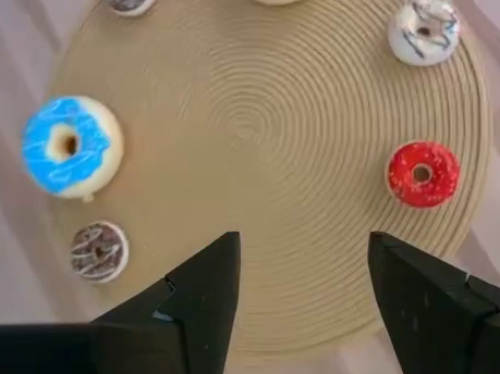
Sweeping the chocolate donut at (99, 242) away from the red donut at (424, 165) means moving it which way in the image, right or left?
Left
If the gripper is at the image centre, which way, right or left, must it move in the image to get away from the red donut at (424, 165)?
Left
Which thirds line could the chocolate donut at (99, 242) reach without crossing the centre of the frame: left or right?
Left
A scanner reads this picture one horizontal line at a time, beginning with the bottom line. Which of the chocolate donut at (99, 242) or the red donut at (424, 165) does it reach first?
The chocolate donut
